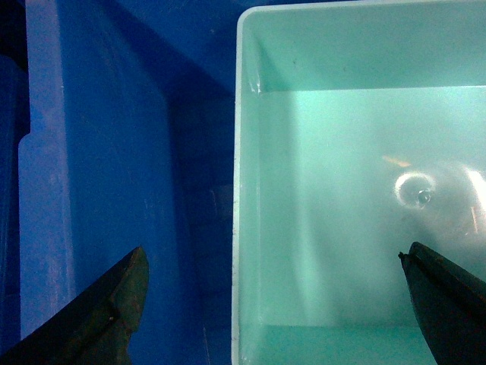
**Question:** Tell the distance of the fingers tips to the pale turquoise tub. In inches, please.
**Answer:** 7.8

